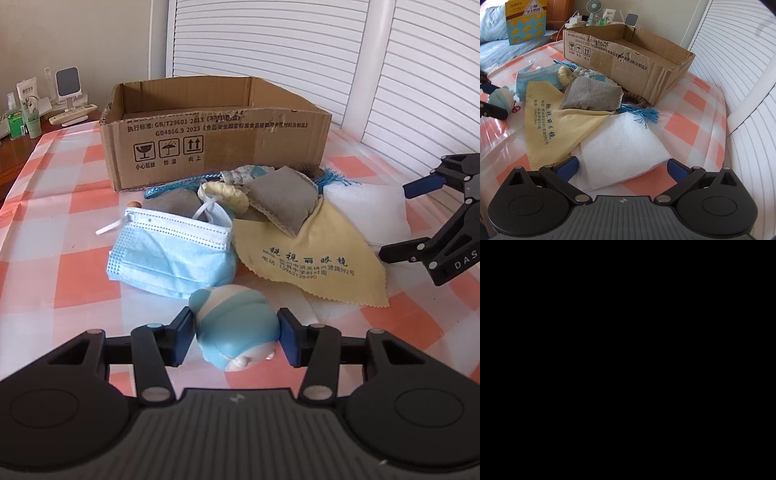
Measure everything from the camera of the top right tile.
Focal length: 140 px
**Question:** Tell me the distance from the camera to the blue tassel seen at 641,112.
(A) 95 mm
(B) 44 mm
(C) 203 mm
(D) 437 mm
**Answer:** C

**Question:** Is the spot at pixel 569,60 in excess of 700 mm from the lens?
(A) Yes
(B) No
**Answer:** B

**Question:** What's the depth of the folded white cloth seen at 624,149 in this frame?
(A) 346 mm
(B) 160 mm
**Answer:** B

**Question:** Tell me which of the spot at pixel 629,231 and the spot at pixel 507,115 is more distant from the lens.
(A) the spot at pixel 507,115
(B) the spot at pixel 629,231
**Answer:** A

